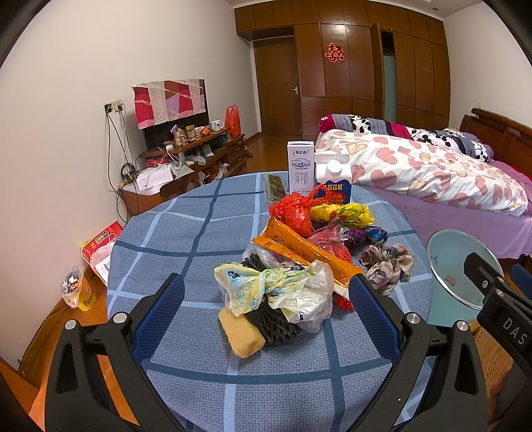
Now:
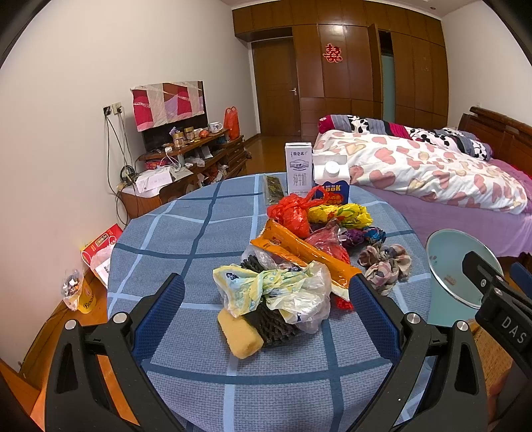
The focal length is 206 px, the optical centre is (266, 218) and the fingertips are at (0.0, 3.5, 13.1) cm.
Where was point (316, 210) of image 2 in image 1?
[318, 209]
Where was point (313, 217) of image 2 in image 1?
[315, 216]
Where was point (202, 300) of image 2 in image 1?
[203, 298]
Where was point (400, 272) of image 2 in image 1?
[401, 272]
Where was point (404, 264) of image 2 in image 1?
[406, 264]
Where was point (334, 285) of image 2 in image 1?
[337, 284]
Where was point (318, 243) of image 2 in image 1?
[320, 242]
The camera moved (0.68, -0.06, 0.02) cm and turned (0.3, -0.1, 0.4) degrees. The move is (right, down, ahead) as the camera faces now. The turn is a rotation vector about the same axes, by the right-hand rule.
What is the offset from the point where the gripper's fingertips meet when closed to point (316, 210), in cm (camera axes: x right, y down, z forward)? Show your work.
Same point in image 1: (318, 209)
Lens distortion: small
Without the rotation = (318, 209) rotated by (-0.3, 0.1, -0.4) degrees = (318, 210)
Disparity in x = 318 − 316 = 2 px, too small to triangulate
Estimated depth ≈ 31.9 cm
Right of the camera ≈ 8.0 cm
Down from the camera ≈ -1.2 cm
Offset = (right, down, depth) − fingertips = (8.0, -1.2, 31.9) − (0.0, 3.5, 13.1) = (8.0, -4.7, 18.8) cm
Would the fingertips close on that exact spot? no
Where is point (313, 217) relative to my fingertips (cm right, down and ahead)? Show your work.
Same point in image 1: (315, 216)
Lens distortion: small
Without the rotation = (315, 216) rotated by (-0.3, 0.1, -0.4) degrees = (315, 217)
Disparity in x = 315 − 313 = 2 px, too small to triangulate
Estimated depth ≈ 32.4 cm
Right of the camera = (x − centre x) × depth / focal length = (313 − 266) × 32.4 / 206 = 7.4 cm
Down from the camera = (y − centre y) × depth / focal length = (217 − 218) × 32.4 / 206 = -0.2 cm
Offset = (right, down, depth) − fingertips = (7.4, -0.2, 32.4) − (0.0, 3.5, 13.1) = (7.4, -3.7, 19.3) cm
Would the fingertips close on that exact spot? no
